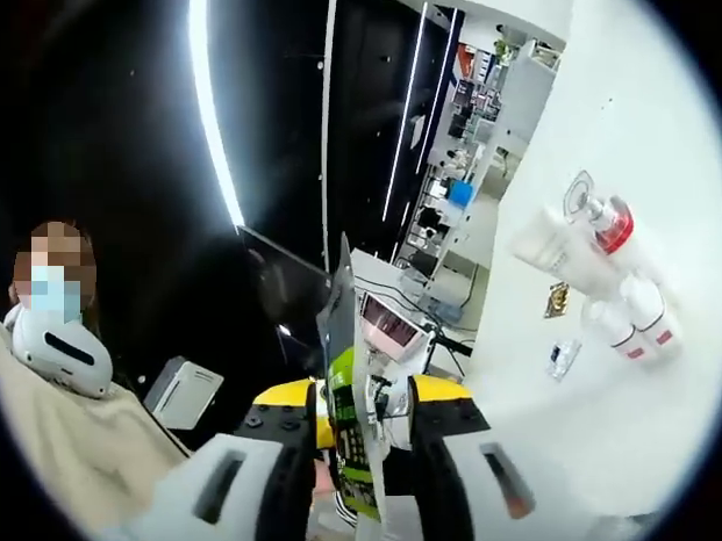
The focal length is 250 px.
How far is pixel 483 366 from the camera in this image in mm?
507

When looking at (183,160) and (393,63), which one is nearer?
(183,160)

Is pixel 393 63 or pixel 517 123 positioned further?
pixel 393 63

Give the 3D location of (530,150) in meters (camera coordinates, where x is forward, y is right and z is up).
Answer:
(0.726, 0.688, 0.490)

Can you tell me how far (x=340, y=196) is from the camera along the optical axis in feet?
11.978

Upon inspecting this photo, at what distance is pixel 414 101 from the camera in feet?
12.068

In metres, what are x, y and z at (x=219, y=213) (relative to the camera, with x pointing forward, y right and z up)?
(1.934, -1.303, 0.530)

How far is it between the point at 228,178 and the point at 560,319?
2.019 metres

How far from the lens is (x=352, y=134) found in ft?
10.140

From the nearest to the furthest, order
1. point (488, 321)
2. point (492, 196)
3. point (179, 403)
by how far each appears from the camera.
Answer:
point (488, 321)
point (179, 403)
point (492, 196)

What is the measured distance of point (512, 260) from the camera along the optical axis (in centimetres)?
62.8

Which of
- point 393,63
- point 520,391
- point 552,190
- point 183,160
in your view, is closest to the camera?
point 520,391

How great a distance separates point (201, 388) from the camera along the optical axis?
2099mm

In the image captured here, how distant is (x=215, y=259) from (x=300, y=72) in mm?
2089

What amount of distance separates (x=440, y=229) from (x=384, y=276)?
116.8 cm

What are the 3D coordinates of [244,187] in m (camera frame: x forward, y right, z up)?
(2.096, -1.132, 0.811)

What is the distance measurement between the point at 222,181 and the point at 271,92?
1.029 m

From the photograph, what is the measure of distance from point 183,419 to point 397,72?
5723mm

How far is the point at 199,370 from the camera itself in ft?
6.663

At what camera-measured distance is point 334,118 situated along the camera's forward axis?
2.623 meters

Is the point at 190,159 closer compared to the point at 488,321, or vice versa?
the point at 488,321

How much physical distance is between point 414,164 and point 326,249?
2708 millimetres

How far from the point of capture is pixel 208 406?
226.9 centimetres
